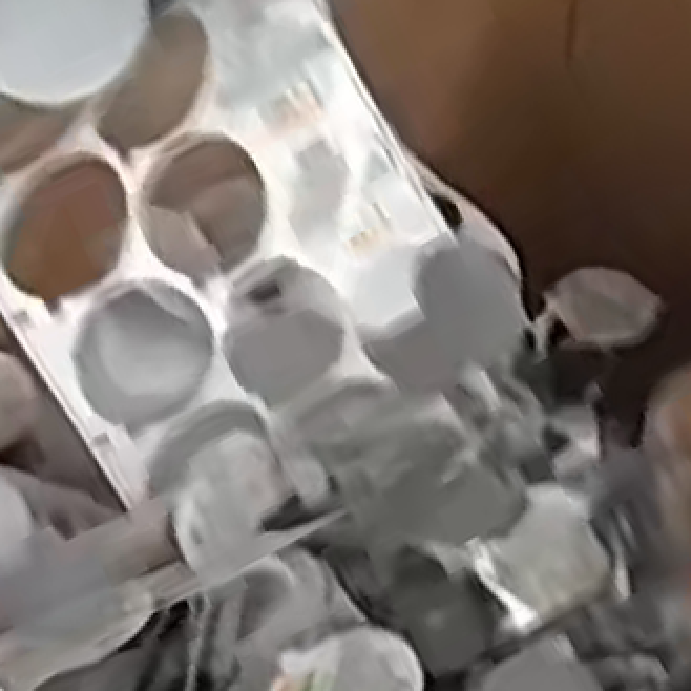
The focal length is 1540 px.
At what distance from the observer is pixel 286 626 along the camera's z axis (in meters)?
0.621

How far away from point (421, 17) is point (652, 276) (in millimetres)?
194

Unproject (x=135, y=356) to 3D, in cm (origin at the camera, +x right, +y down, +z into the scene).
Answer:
(-9.3, 0.5, 68.3)

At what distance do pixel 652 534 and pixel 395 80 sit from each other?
32.3 cm

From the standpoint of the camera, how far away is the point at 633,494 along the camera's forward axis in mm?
569

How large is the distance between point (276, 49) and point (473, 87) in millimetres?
228

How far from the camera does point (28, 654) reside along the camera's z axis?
1.568 ft

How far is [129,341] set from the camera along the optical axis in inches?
26.85

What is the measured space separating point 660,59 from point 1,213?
13.12 inches

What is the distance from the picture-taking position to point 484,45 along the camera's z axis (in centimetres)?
77.1

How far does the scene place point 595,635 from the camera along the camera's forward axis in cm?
74.5

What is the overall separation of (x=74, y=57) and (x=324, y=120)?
163mm

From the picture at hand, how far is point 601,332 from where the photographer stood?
33.42 inches

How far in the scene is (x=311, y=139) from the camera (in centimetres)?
59.7

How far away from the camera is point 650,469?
55.9 cm

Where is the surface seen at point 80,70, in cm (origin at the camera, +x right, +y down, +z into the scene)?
(-7.9, -8.2, 45.3)

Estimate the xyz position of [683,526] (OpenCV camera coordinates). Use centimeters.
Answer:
(11.7, 6.2, 53.8)
